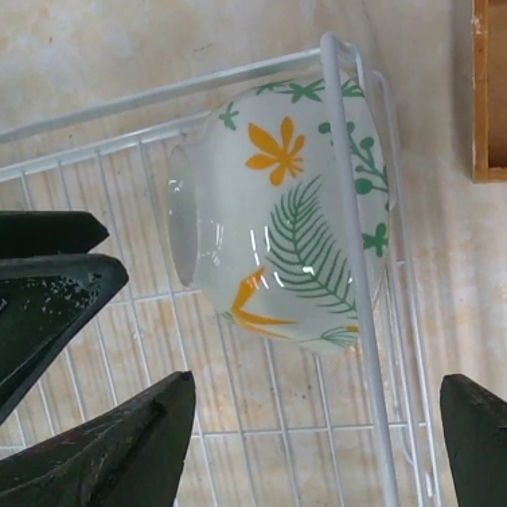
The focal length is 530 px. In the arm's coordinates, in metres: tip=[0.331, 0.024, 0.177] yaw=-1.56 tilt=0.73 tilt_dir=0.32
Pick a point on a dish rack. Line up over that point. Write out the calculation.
Dish rack: at (340, 422)
Spot straight below the gripper: (352, 340)
Error right in the picture: about -0.033 m
Error up in the picture: about -0.086 m
Picture right, in the arm's axes = (cos(yaw), sin(yaw)) = (cos(-1.56), sin(-1.56)) = (0.011, -1.000)
Picture up, in the arm's axes = (-sin(yaw), cos(yaw)) = (1.000, 0.011)
Move = error right * picture right + error up * picture up = -0.033 * (0.011, -1.000) + (-0.086) * (1.000, 0.011) = (-0.086, 0.032) m
Goal = tip + move = (0.331, 0.024) + (-0.086, 0.032) = (0.245, 0.056) m
Length of the move = sqrt((-0.086)^2 + 0.032^2) = 0.092 m
Lined up to begin with (within 0.02 m)? 0.092 >= 0.02, so no
